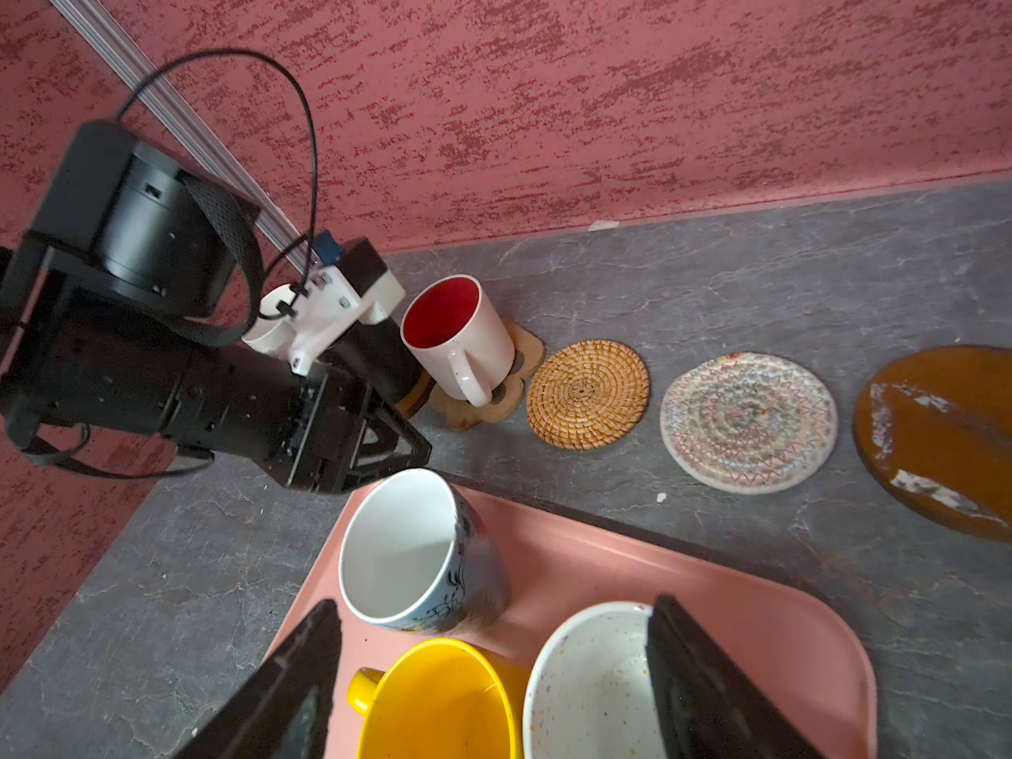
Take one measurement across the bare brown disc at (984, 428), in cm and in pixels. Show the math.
Physical size ≈ 11.0 cm
Edges: (984, 346), (984, 538)
Apparent size = 538 - 346 = 192 px
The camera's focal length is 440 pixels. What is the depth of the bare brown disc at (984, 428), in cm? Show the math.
Distance from the camera = focal length · physical size / apparent size = 440 · 11.0 / 192 = 25.2 cm
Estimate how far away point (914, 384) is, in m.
0.264
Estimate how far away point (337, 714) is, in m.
0.316
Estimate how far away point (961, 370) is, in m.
0.257
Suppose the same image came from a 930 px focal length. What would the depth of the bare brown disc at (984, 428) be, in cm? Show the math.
Distance from the camera = focal length · physical size / apparent size = 930 · 11.0 / 192 = 53.3 cm
